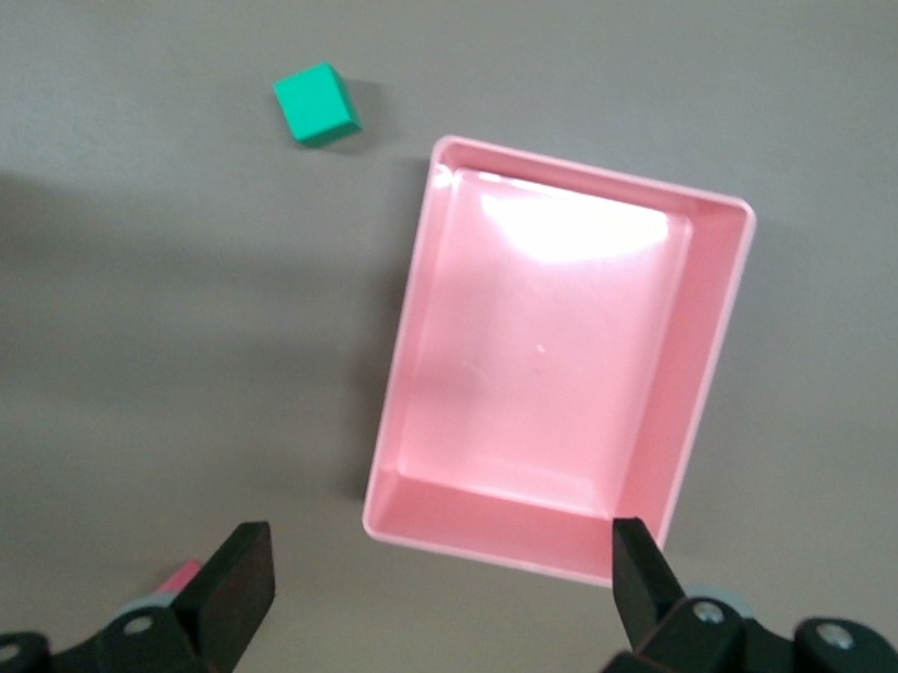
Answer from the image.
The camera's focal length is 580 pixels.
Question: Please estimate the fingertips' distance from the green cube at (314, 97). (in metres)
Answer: My estimate: 0.402m.

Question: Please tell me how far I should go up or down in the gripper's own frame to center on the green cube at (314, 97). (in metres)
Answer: It's 0.201m up in the gripper's frame.

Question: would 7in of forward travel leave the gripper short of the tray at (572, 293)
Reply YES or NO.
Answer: YES.

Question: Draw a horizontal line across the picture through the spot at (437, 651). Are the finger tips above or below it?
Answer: The finger tips appear above the spot at (437, 651) in the picture.

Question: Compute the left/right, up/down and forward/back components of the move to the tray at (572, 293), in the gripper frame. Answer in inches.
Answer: Go 3.9in right, 1.5in up and 14.7in forward.

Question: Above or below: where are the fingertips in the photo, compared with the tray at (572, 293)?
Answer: In the photo, the fingertips are below the tray at (572, 293).

